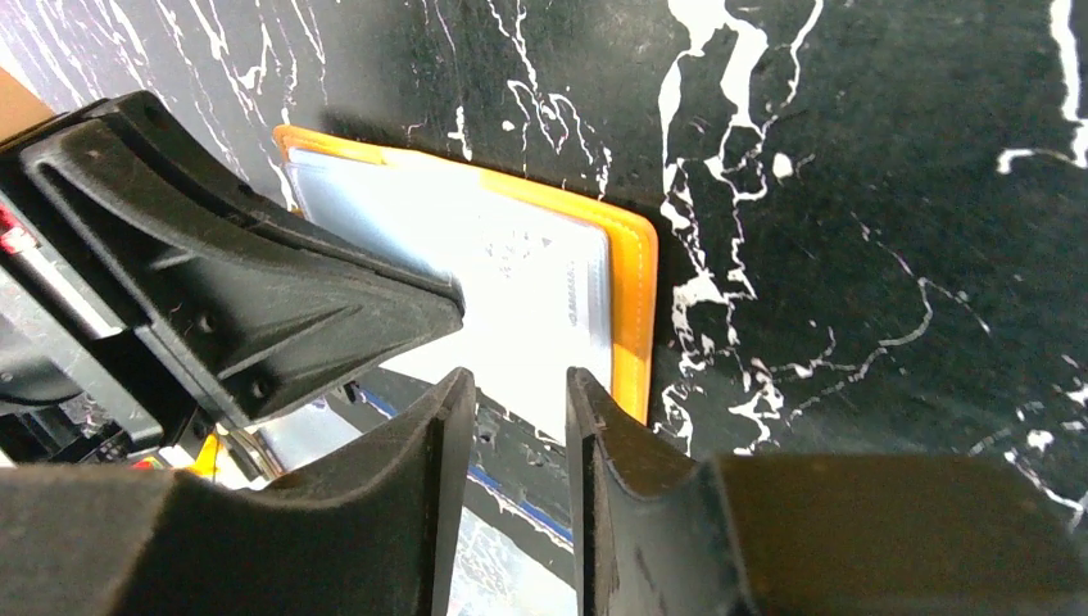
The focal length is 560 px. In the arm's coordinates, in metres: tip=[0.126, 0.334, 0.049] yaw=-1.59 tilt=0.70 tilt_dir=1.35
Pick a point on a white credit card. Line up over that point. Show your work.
White credit card: pixel (522, 257)
Going straight down, the gripper lands at: (576, 325)
Offset right in the image ~ -0.019 m
Offset up in the image ~ 0.017 m
Image right, in the arm's axes = (cos(yaw), sin(yaw)) = (cos(-1.59), sin(-1.59)) = (-0.019, -1.000)
Image up, in the arm's axes = (-sin(yaw), cos(yaw)) = (1.000, -0.019)
Move = offset right * image right + offset up * image up = -0.019 * (-0.019, -1.000) + 0.017 * (1.000, -0.019) = (0.017, 0.019) m
Target = tip + move = (0.126, 0.334) + (0.017, 0.019) = (0.143, 0.353) m
Length of the move = sqrt(0.017**2 + 0.019**2) = 0.025 m
Lined up before moving (within 0.02 m)? 0.025 >= 0.02, so no
